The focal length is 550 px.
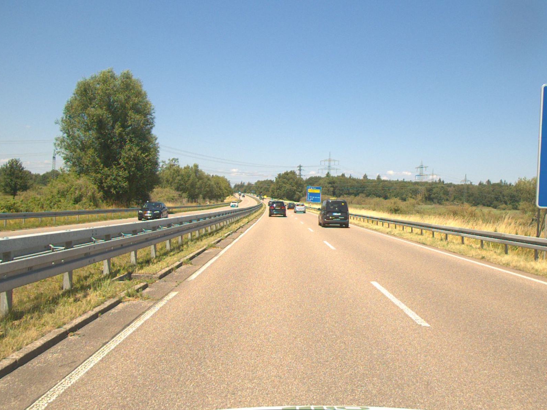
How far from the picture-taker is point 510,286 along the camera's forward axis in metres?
10.5

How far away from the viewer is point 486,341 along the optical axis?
6.20m

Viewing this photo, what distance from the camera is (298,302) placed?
8422mm

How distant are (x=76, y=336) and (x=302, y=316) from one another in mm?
2880

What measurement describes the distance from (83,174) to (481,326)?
55662 millimetres

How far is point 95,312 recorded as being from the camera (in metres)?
7.16

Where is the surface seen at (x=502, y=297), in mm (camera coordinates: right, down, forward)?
(3876, 1496, 9216)

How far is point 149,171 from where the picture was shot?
199 feet

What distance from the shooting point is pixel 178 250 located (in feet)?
53.4

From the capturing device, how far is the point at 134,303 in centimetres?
833

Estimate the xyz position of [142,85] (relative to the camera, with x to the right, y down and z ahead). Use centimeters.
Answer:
(-1526, -1325, 6505)

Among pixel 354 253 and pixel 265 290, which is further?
pixel 354 253

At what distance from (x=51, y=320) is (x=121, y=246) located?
4434mm

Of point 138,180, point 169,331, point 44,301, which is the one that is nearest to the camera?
point 169,331

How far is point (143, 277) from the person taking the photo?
1078 cm

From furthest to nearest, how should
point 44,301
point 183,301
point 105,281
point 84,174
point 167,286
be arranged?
point 84,174, point 167,286, point 105,281, point 183,301, point 44,301

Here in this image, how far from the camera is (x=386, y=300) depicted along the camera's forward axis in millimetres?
8787

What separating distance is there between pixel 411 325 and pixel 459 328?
0.59 meters

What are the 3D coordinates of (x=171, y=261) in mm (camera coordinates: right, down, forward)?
(-2425, 1269, 13227)

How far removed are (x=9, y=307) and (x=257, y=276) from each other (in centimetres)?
537

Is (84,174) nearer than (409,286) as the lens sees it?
No

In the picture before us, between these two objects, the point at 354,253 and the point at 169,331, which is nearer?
the point at 169,331

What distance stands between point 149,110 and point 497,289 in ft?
186
